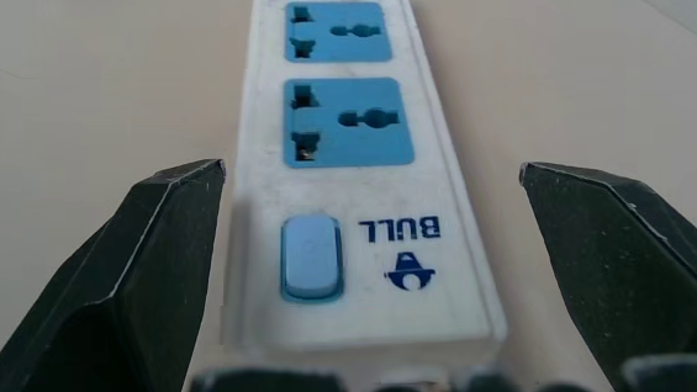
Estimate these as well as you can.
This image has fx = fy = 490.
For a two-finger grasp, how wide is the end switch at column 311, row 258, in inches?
Roughly 0.4 inches.
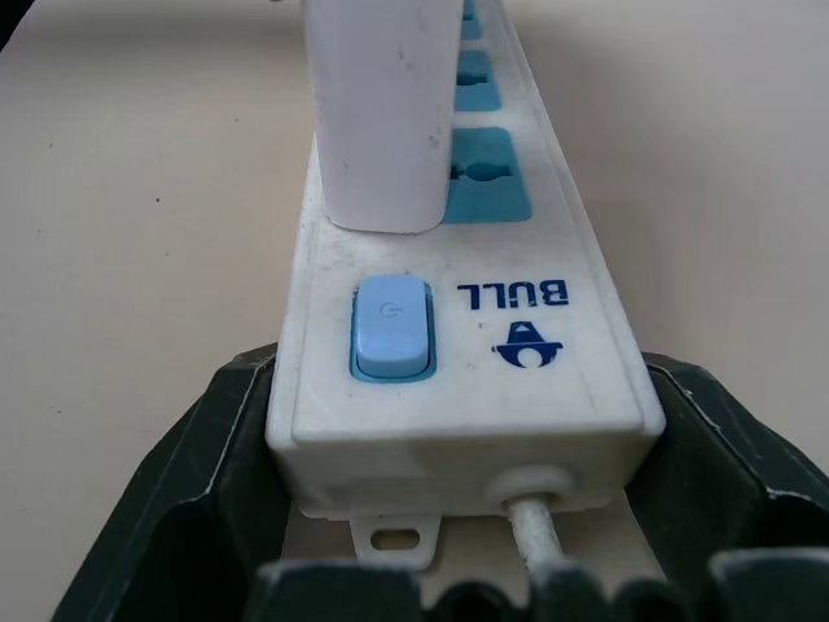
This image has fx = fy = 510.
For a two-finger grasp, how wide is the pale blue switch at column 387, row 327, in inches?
Roughly 0.5 inches.
